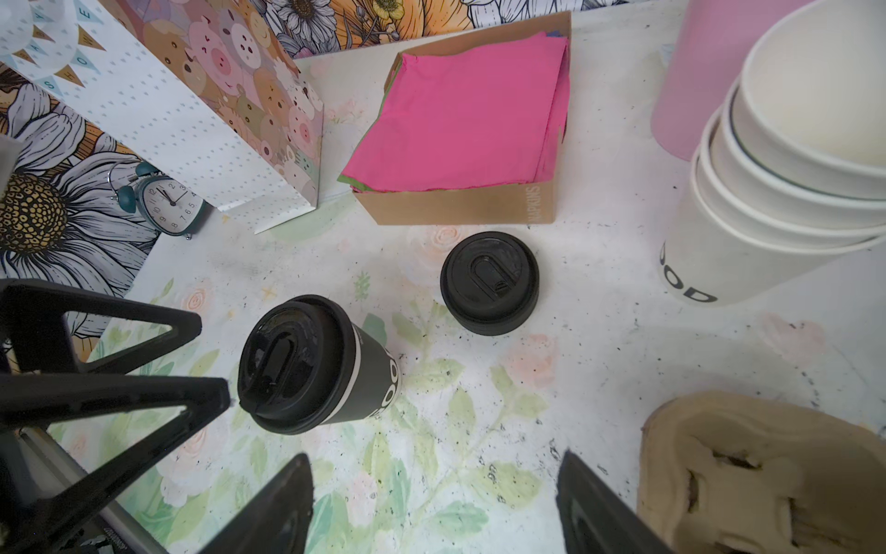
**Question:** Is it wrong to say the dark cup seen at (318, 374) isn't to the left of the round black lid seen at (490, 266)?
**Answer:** yes

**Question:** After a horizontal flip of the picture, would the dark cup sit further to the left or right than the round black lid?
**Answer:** right

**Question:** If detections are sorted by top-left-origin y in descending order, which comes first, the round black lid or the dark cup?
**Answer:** the dark cup

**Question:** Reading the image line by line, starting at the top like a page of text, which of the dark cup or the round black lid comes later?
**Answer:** the dark cup

